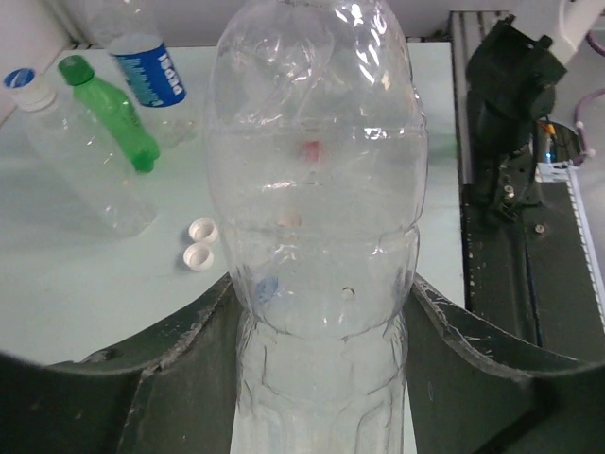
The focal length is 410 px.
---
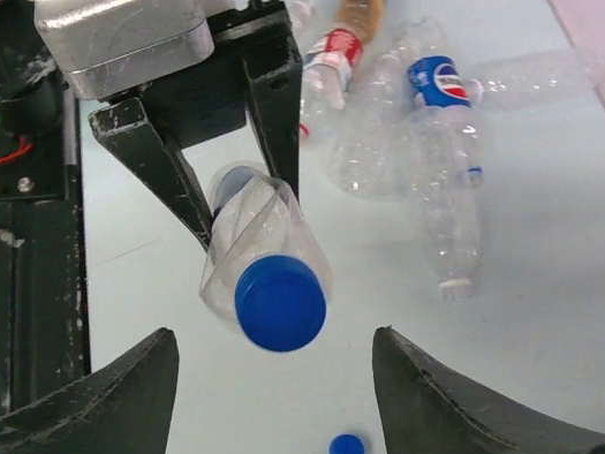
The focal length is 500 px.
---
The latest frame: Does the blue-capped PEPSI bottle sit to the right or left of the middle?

right

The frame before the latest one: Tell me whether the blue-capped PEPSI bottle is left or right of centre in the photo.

left

